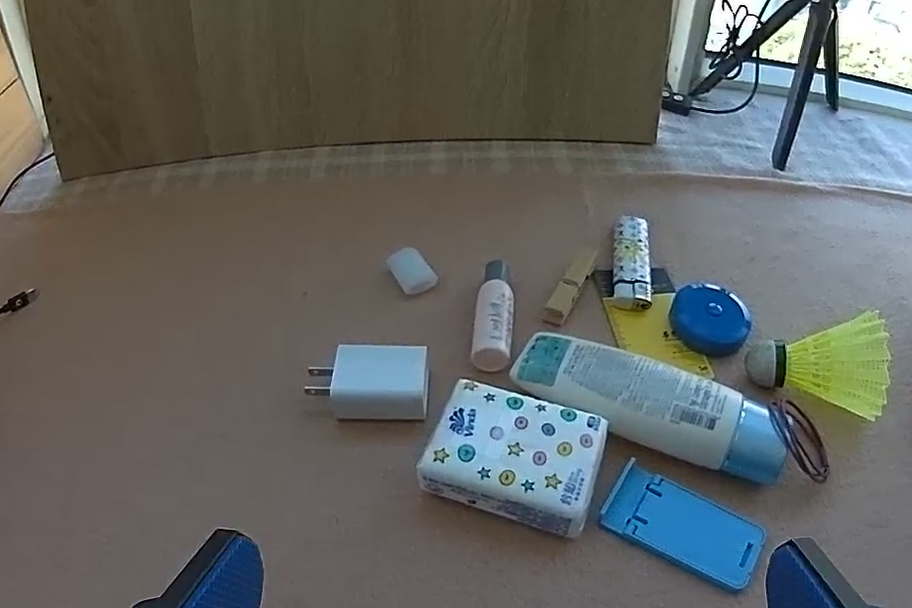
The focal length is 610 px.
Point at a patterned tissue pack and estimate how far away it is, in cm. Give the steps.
Position in the image: (513, 469)
Edge pixels: (433, 430), (595, 481)
Size in the image = sqrt((595 - 433)**2 + (481 - 430)**2) = 170 px
True size ~ 7.5 cm
Distance = focal length * true size / size in the image = 610 * 7.5 / 170 = 26.9 cm
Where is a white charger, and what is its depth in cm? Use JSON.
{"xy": [377, 382], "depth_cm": 29.2}
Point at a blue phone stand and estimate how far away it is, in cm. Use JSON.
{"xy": [682, 536], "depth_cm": 26.6}
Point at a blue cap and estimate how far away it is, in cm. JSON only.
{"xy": [755, 445], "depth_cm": 27.3}
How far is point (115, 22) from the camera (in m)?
0.366
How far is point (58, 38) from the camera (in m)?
0.360
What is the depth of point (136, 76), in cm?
40.0
